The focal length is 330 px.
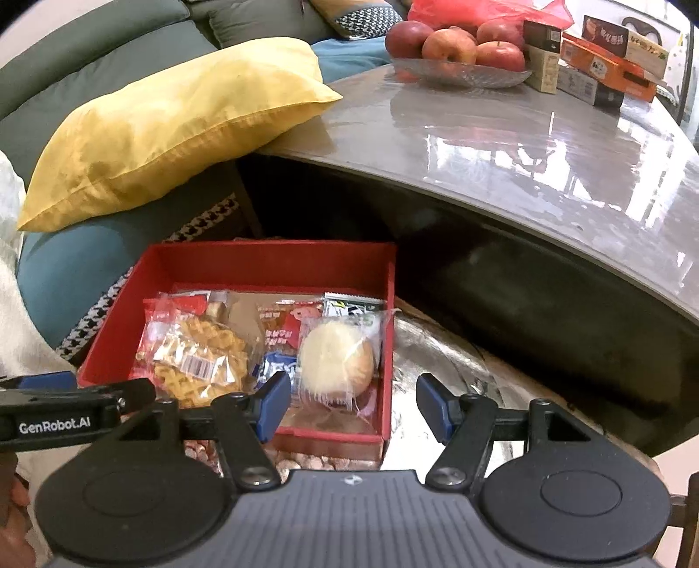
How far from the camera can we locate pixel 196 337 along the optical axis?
0.856 feet

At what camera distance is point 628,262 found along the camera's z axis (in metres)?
0.149

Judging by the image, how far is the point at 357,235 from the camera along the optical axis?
1.083 feet

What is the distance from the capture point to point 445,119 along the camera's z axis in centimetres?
29.6

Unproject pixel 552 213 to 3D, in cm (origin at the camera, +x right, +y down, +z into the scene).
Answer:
(13.3, -5.9, 18.2)

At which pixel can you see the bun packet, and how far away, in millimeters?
[338, 360], 226 millimeters

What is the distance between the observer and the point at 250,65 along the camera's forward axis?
22.7 cm

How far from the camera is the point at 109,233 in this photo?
290 mm

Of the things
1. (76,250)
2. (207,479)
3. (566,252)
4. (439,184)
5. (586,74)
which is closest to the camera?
(207,479)

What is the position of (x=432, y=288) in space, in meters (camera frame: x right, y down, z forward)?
(0.078, -0.014, 0.315)

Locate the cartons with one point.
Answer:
[607, 65]

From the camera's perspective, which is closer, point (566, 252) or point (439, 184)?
point (566, 252)

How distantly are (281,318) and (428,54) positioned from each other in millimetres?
413

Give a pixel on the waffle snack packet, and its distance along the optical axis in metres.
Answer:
(196, 362), 0.250 metres

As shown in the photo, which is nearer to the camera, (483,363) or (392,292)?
(392,292)

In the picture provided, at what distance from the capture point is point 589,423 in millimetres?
243

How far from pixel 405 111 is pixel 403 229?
0.161m

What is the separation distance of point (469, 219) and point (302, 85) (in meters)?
0.177

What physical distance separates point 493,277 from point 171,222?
0.364m

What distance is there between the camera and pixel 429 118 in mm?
301
